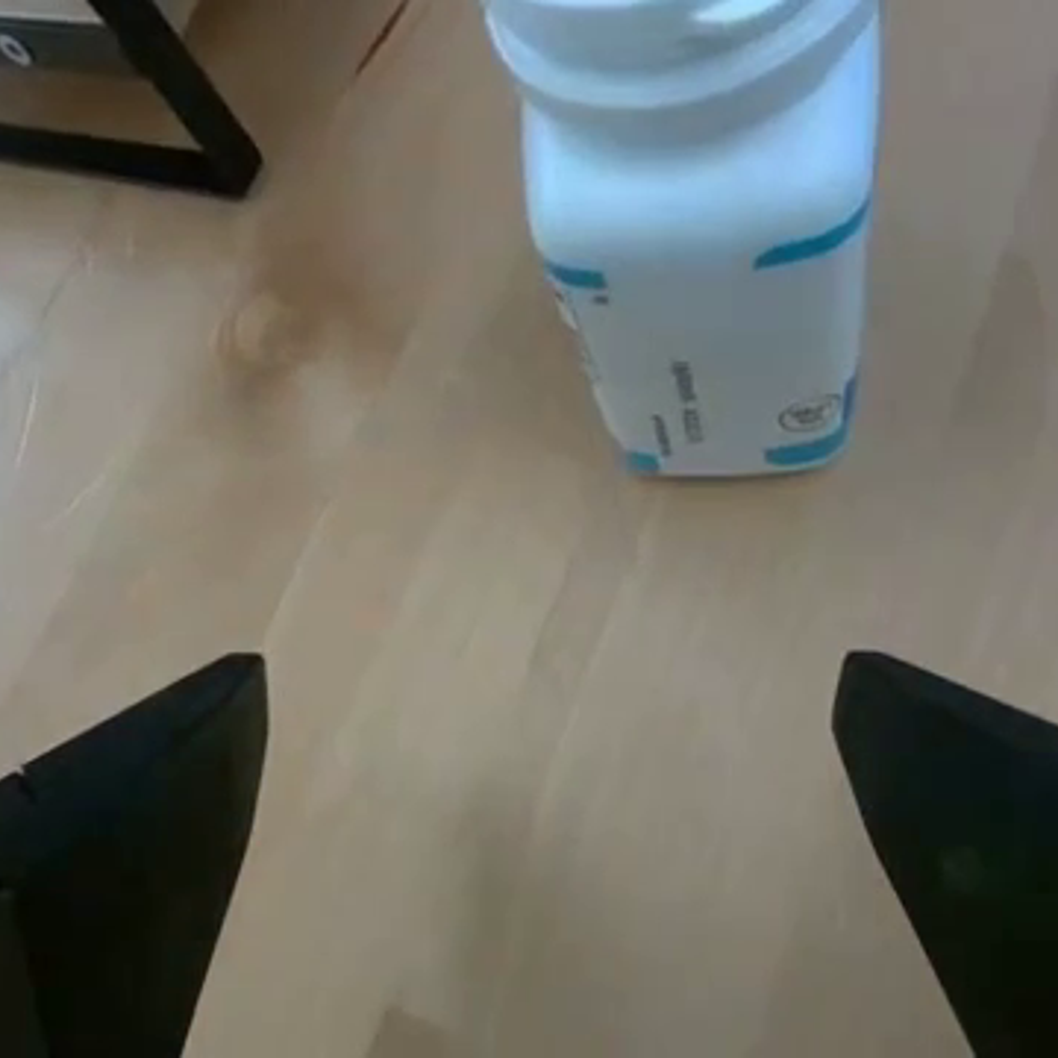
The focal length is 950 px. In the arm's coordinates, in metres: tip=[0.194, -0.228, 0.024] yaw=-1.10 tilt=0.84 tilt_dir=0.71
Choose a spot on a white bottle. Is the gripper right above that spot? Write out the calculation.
White bottle: at (703, 239)
Where the gripper would land: (589, 768)
Offset right in the image ~ 0.024 m
Offset up in the image ~ 0.037 m
Image right, in the arm's axes = (cos(yaw), sin(yaw)) = (cos(-1.10), sin(-1.10)) = (0.454, -0.891)
Image up, in the arm's axes = (-sin(yaw), cos(yaw)) = (0.891, 0.454)
Move = offset right * image right + offset up * image up = 0.024 * (0.454, -0.891) + 0.037 * (0.891, 0.454) = (0.044, -0.005) m
Goal = tip + move = (0.194, -0.228) + (0.044, -0.005) = (0.238, -0.233) m
Length of the move = sqrt(0.044**2 + (-0.005)**2) = 0.044 m
Lined up (within 0.02 m)? 0.044 >= 0.02, so no
